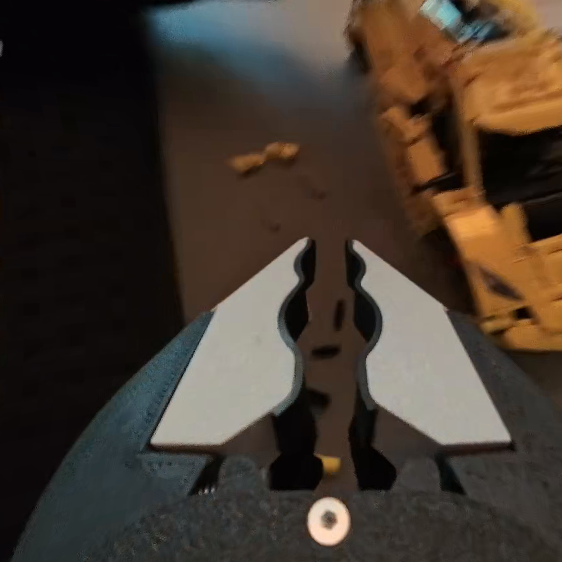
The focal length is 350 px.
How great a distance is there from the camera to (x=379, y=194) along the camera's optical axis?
23.1cm

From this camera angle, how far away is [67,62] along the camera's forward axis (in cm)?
27.5

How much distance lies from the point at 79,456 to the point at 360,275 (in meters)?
0.081

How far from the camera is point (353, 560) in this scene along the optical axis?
45 mm

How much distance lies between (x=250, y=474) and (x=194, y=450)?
1.2cm

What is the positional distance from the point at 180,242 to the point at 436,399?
0.203m

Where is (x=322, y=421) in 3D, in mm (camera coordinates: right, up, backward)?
(25, -78, -193)

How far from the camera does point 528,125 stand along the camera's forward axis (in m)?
0.158

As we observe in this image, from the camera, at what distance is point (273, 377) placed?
0.078 m

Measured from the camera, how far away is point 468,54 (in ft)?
0.575

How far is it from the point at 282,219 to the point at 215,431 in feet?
0.595

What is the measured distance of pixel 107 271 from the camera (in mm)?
218

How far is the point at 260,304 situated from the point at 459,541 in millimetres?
69

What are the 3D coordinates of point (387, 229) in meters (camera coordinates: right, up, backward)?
(0.071, 0.034, -0.222)

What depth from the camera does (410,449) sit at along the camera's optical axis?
0.208 ft

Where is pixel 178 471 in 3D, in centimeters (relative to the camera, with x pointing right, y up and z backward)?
(-1.7, -3.2, -6.3)

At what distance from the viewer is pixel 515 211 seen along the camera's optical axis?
0.165 metres
